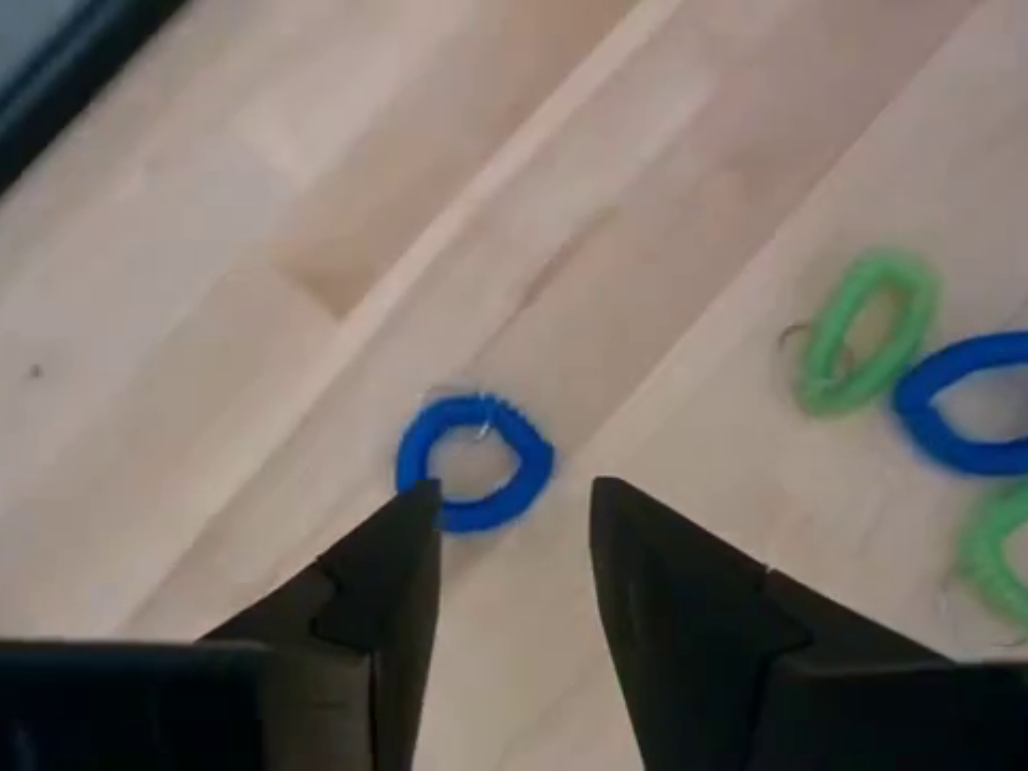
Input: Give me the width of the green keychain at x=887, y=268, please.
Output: About 1.2 in across.
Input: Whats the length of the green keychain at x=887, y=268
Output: 2.5 in.
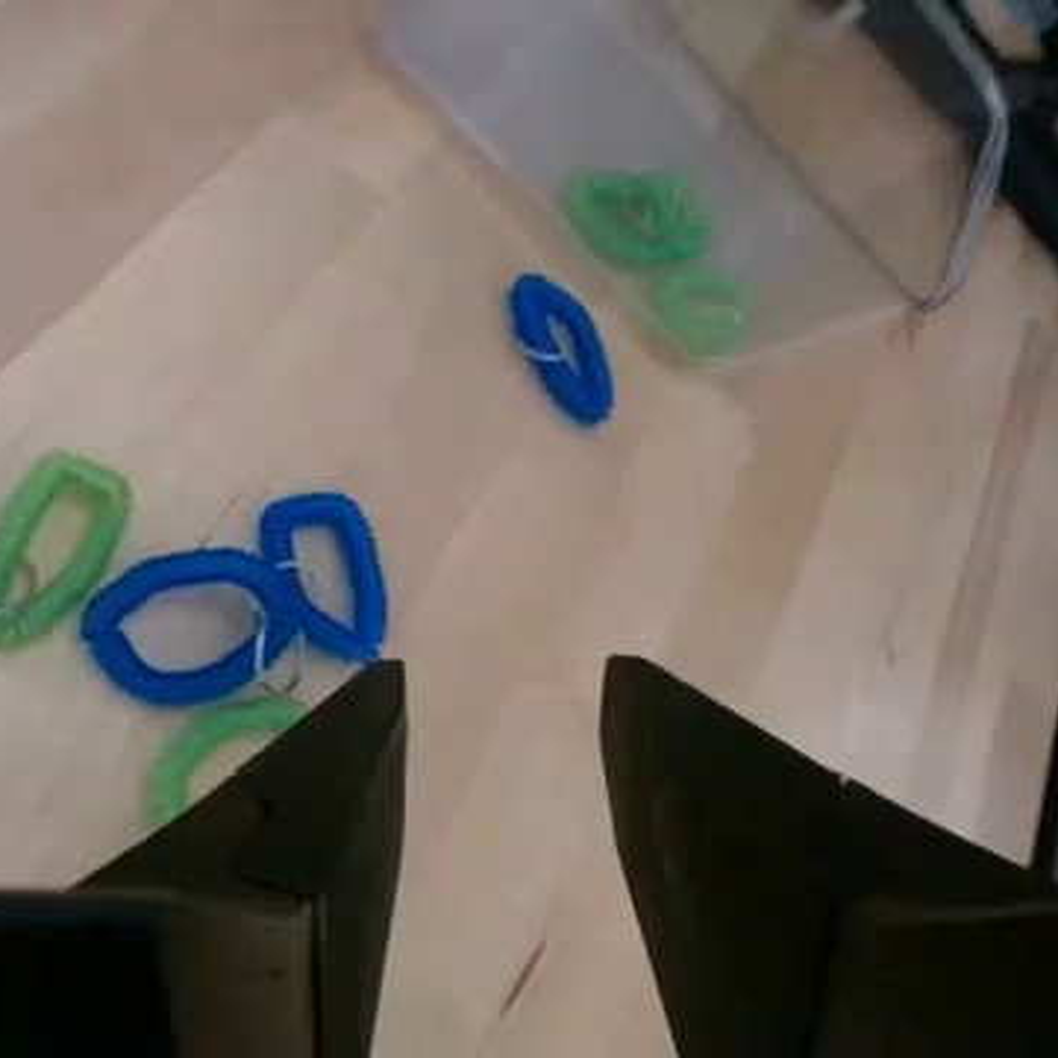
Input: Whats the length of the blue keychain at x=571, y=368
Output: 2.5 in.
